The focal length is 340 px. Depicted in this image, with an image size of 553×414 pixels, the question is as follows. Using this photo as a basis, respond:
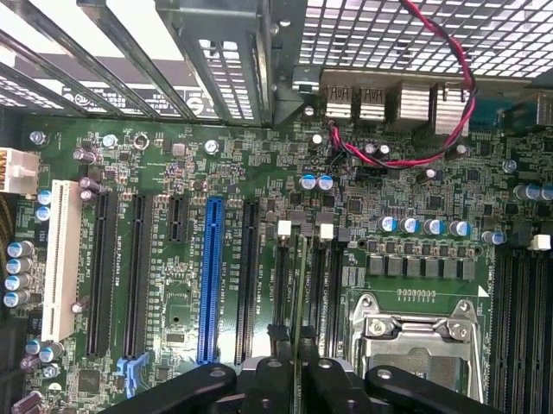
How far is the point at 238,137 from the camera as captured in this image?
0.196 meters

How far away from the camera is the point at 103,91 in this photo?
0.509 feet

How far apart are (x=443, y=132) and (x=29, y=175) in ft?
0.721

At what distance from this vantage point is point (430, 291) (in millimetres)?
193

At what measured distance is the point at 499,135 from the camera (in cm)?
19.6

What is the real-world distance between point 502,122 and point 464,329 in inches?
4.72

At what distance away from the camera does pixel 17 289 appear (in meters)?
0.189

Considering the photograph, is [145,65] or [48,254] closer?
[145,65]

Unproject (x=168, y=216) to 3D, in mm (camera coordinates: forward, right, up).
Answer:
(188, -59, -3)

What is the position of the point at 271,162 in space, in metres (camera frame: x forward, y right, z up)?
(0.196, -0.002, 0.028)

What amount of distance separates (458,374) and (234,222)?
0.503ft

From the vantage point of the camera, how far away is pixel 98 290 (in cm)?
18.7

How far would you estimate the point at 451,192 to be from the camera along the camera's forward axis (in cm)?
19.5

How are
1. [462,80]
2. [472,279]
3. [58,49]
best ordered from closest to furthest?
1. [58,49]
2. [462,80]
3. [472,279]

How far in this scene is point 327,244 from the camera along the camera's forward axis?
18.6 centimetres

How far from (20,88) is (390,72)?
0.173m

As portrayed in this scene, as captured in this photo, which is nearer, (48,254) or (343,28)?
(343,28)

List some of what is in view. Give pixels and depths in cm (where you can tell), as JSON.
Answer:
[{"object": "metal CPU socket", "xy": [415, 337], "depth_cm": 18.5}, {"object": "ram", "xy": [298, 292]}]
